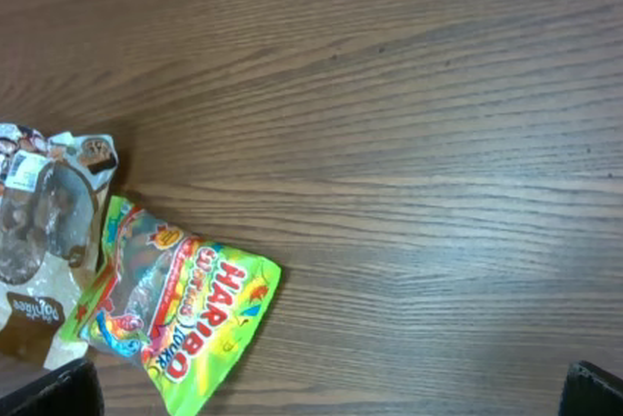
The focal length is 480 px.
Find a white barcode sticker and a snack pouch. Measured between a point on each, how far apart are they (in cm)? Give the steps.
White barcode sticker: at (30, 162), depth ≈ 46.3 cm
Snack pouch: at (174, 303), depth ≈ 39.6 cm
Offset across the image ≈ 20.5 cm
Depth offset = 46.3 − 39.6 = 6.7 cm
Total distance = √(offset across the image² + depth offset²) = √(20.5² + 6.7²) = 21.6 cm
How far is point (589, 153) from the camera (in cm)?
32.4
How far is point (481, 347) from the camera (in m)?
0.333
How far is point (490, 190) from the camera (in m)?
0.344
